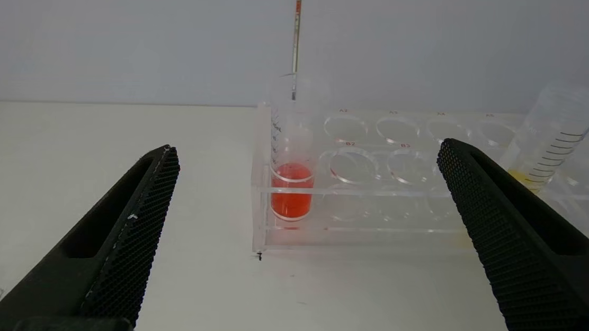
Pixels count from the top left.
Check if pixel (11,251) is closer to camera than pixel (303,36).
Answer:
Yes
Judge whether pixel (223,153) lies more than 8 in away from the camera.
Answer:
Yes
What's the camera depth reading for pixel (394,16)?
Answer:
Approx. 12.1 in
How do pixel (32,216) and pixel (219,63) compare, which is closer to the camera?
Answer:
Pixel (32,216)
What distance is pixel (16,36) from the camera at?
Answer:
Approx. 12.1 in
